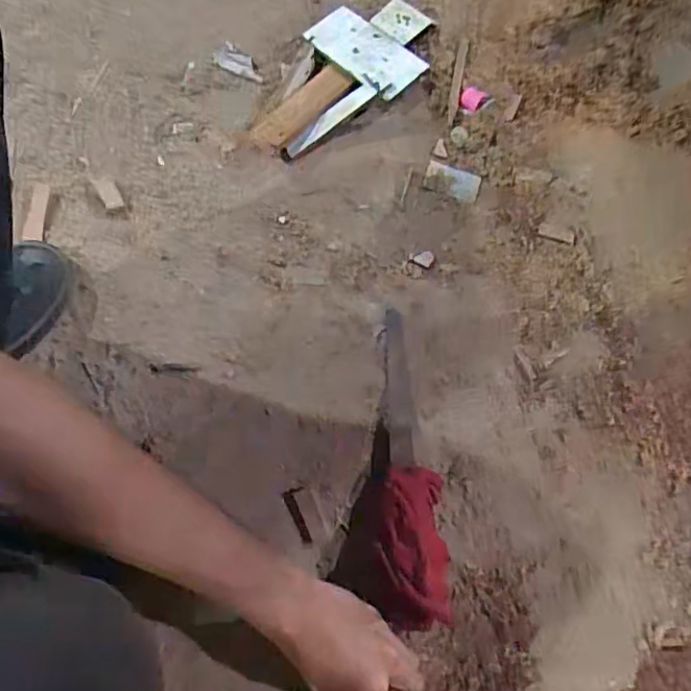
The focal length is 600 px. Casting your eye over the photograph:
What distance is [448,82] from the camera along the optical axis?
630mm

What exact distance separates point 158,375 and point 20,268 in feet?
0.540

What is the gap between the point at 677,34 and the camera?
0.617 m

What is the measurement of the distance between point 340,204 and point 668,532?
0.426m

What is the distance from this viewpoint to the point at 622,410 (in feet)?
1.776

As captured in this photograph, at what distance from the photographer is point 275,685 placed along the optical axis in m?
0.508

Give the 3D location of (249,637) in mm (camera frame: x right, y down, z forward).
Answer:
(-83, 252, 515)

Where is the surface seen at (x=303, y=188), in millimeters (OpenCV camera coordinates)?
(-43, -160, 605)

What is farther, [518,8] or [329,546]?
[518,8]

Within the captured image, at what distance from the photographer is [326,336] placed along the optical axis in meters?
0.565

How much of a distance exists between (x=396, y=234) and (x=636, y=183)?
241mm

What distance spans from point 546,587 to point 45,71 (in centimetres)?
73.7

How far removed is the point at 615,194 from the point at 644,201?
2.9 cm

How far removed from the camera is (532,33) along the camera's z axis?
2.057 ft

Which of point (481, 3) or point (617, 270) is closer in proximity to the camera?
point (617, 270)

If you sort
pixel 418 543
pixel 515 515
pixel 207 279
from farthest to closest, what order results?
pixel 207 279 > pixel 515 515 > pixel 418 543

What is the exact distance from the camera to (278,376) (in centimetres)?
56.3

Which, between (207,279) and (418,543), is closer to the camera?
(418,543)

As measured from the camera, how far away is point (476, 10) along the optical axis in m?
0.635

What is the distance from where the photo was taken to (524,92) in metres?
0.611

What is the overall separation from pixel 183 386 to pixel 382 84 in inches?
14.10

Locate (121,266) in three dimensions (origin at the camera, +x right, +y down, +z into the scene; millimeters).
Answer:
(-225, -79, 599)

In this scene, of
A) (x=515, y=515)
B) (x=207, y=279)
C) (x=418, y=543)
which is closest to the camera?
(x=418, y=543)
